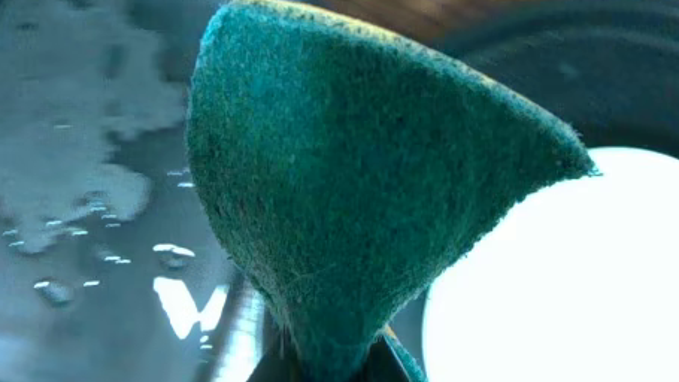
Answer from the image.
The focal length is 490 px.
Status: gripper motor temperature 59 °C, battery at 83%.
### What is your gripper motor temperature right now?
59 °C

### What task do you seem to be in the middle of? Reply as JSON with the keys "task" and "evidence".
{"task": "washing or wiping dishes", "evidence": "a fuzzy green cleaning pad is held near a white round item and a wet dark surface"}

### What depth does the camera see pixel (x=135, y=269) at? Roughly is fine.
Looks like 256 millimeters.

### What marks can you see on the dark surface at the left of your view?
It has wet-looking patches and droplets with small bright reflections.

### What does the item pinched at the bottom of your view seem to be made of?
It seems to be made of a soft, fuzzy, fabric-like or sponge-like material.

### Please determine how far apart the green sponge at (x=355, y=190) and the plate at (x=594, y=296) are. Roughly is fine.
About 259 millimeters.

